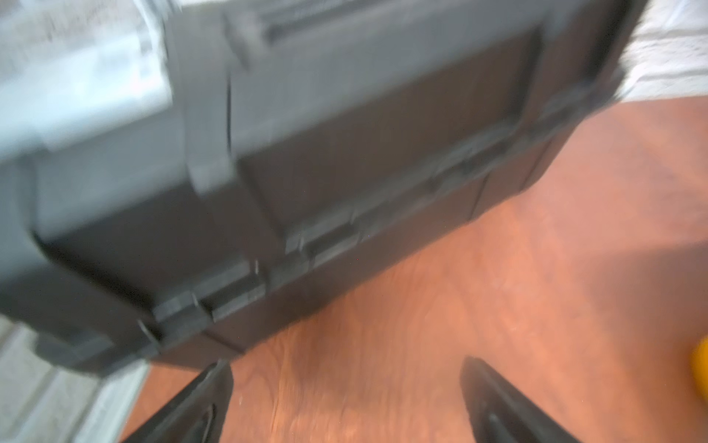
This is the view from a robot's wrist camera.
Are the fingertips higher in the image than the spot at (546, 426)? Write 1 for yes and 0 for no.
1

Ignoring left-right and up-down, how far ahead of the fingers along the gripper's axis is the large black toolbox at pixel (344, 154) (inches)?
~2.4 inches

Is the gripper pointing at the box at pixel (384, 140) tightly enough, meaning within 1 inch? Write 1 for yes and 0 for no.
0

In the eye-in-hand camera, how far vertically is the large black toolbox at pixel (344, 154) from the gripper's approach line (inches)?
up 2.5 inches

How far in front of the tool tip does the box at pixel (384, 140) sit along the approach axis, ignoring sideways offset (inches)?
~2.8 inches

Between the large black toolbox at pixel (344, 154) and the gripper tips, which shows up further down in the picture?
the gripper tips

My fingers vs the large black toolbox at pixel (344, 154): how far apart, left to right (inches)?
left 0.1 inches

